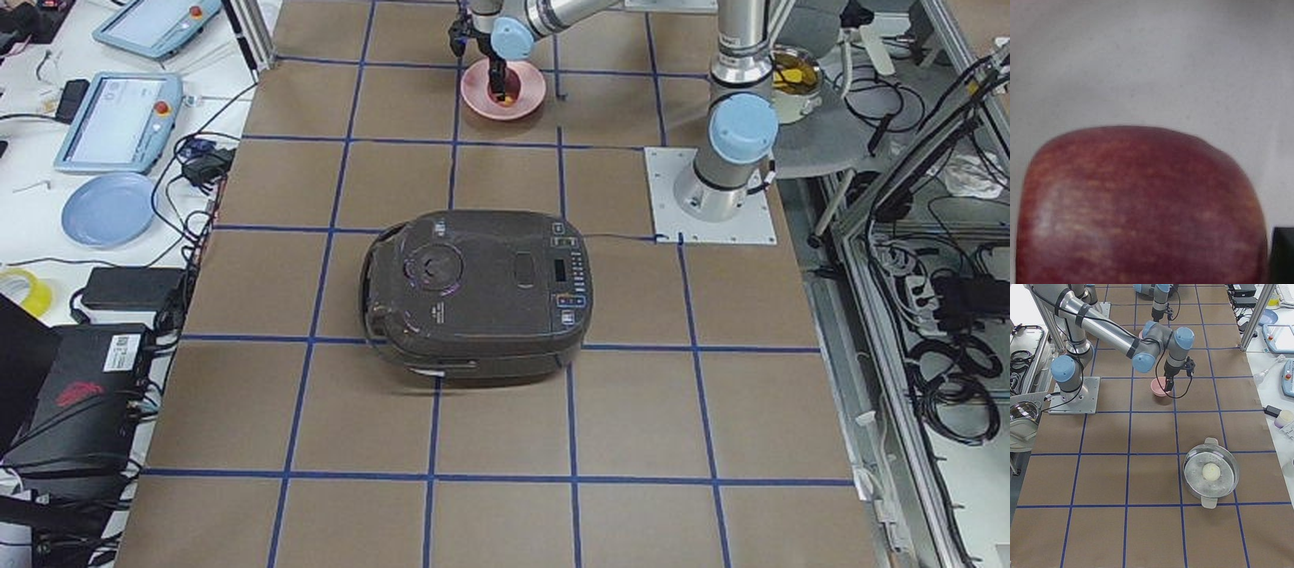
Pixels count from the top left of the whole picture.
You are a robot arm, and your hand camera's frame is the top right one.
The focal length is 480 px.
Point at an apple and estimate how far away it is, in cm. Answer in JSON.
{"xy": [1140, 248], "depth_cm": 11.3}
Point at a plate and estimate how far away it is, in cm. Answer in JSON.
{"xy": [1164, 13], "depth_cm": 15.7}
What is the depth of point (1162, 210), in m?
0.12
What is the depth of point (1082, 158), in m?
0.13
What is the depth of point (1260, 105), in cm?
17.1
